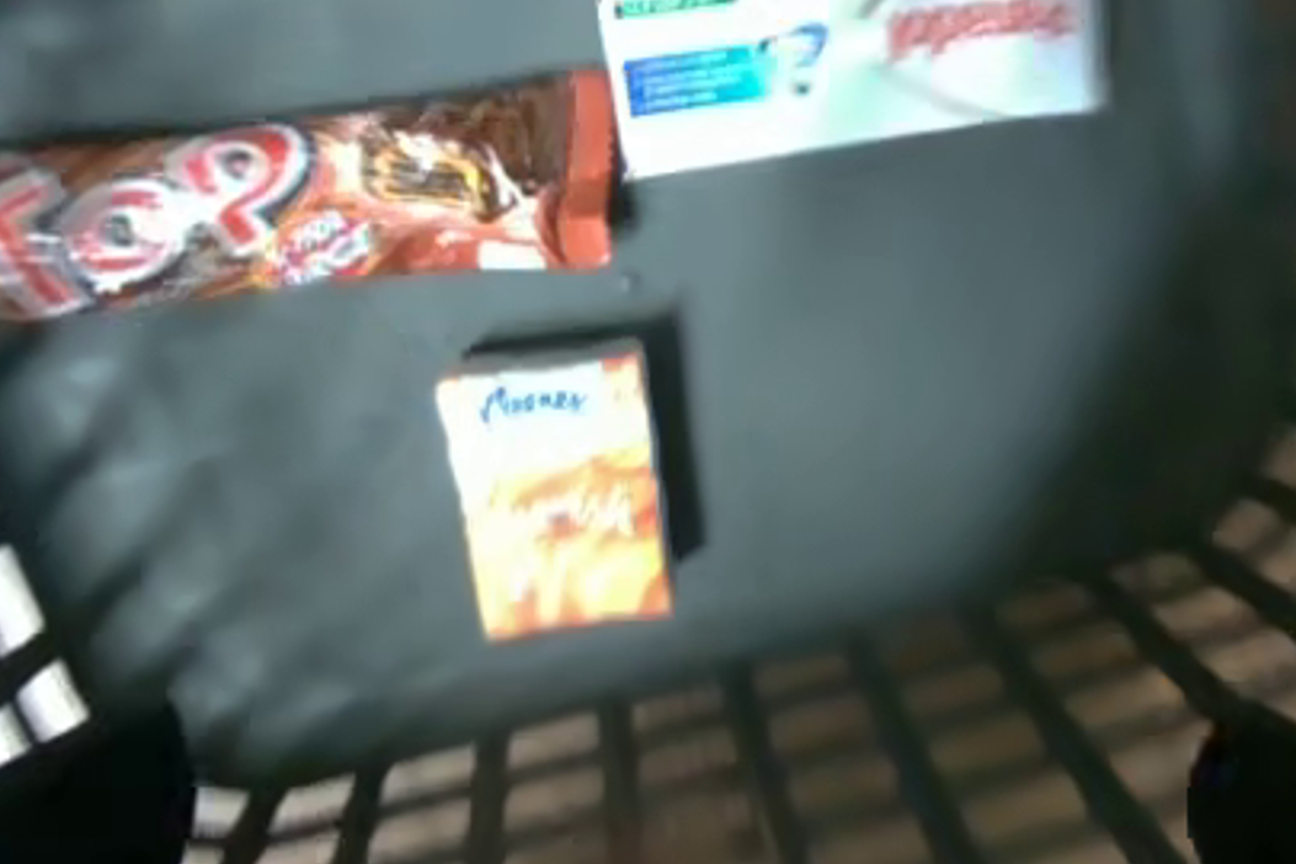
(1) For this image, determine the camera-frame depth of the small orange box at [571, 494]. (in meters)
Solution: 0.27 meters
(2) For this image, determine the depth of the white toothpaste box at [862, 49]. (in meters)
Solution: 0.25 meters
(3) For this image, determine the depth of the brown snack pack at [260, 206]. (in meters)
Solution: 0.26 meters
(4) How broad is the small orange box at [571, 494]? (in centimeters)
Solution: 5 centimeters
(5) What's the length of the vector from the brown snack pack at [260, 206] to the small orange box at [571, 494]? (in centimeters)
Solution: 11 centimeters
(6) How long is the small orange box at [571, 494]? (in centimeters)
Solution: 7 centimeters
